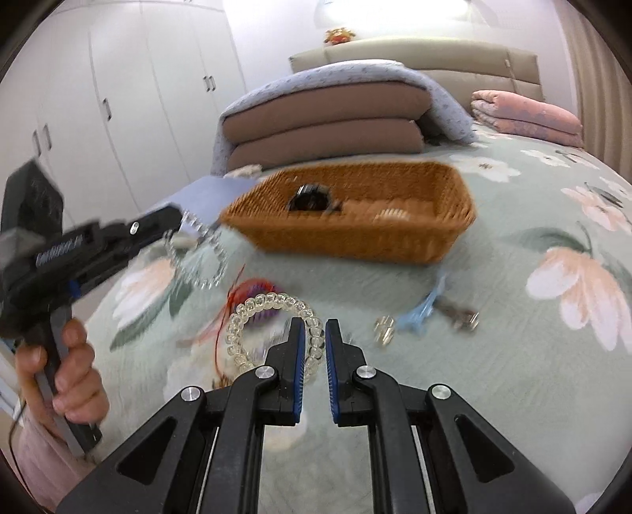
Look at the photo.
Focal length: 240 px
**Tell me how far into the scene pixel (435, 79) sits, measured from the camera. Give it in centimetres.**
110.2 cm from the camera.

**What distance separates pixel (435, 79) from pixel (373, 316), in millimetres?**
It comes to 1719 mm.

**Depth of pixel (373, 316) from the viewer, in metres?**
The camera is 0.197 m from pixel (373, 316).

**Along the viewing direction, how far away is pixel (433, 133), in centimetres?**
The camera is 64.3 cm from pixel (433, 133).

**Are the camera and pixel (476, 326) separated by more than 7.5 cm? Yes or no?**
Yes

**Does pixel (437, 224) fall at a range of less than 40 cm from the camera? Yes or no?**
Yes

